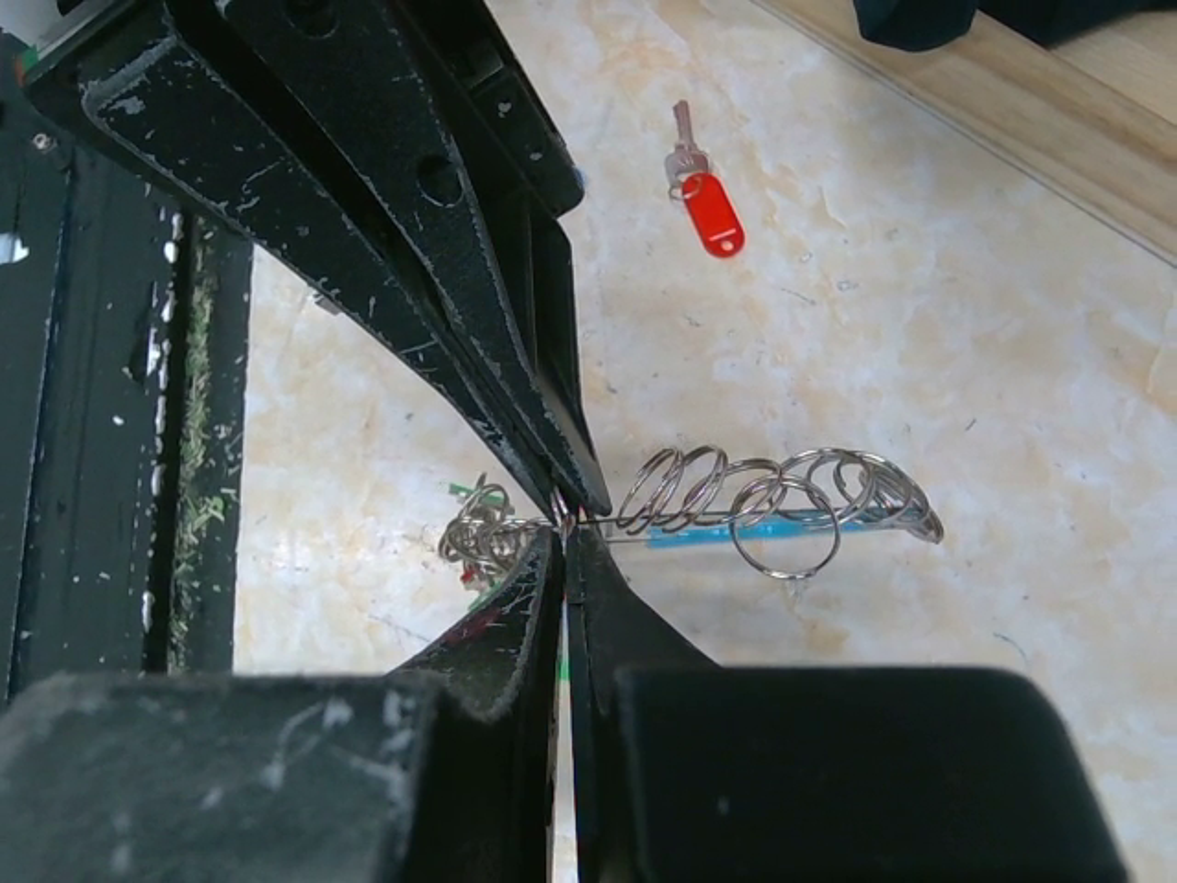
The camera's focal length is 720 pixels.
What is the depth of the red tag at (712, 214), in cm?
38.8
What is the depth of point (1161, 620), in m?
0.323
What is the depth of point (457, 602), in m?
0.338
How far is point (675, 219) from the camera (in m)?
0.377
